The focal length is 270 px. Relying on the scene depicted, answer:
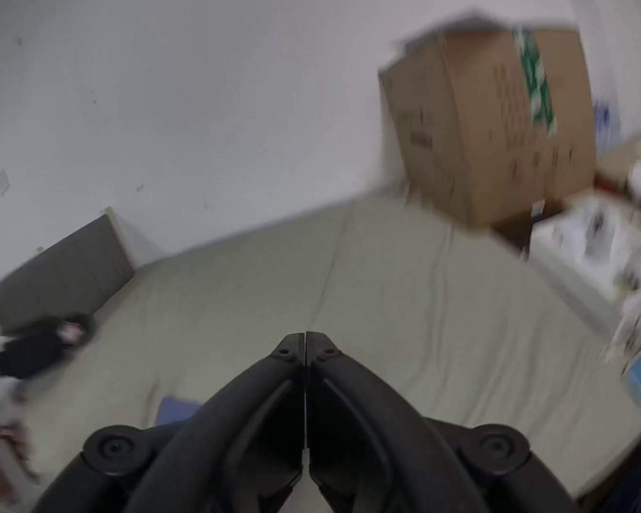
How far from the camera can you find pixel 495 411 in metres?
0.280

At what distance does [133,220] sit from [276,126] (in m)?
0.933

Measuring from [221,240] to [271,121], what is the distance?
0.610m

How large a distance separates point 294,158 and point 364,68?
504 mm

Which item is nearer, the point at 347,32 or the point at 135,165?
the point at 347,32

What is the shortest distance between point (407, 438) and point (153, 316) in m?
0.931

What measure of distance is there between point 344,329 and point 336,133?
872 millimetres

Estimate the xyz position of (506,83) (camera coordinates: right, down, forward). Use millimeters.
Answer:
(453, -390, 461)

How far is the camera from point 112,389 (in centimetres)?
49.6

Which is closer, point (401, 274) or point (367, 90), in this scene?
point (401, 274)

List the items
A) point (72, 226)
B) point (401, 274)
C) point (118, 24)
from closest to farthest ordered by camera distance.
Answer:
point (401, 274), point (118, 24), point (72, 226)

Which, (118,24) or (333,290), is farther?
(118,24)

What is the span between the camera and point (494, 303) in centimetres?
43.7

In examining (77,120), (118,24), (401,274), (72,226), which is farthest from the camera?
(72,226)

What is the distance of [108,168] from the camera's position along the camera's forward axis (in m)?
1.103

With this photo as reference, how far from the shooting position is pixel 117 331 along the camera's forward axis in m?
0.752

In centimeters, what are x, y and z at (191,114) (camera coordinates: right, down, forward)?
(-57.7, -62.6, 101.5)

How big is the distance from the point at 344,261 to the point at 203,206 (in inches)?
32.50

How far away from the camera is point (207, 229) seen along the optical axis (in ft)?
4.171

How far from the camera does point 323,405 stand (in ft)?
0.270

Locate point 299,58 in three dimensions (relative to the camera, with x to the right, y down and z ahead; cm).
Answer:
(-7.8, -81.4, 92.6)

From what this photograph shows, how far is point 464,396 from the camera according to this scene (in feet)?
1.051

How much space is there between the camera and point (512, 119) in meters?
0.502
